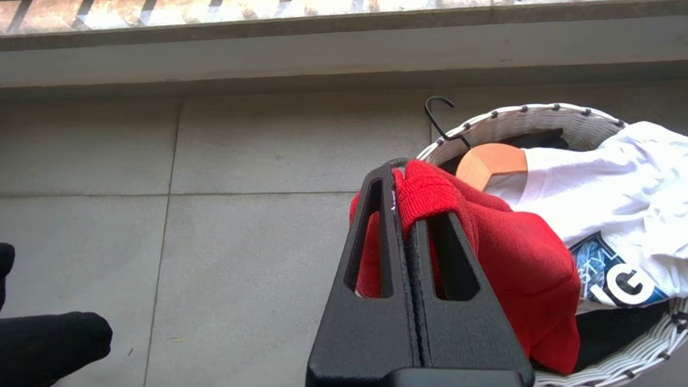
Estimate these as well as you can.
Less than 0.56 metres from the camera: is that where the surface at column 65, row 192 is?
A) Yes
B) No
B
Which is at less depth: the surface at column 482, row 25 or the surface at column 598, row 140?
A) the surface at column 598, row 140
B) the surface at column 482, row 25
A
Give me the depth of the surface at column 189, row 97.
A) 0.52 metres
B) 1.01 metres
B
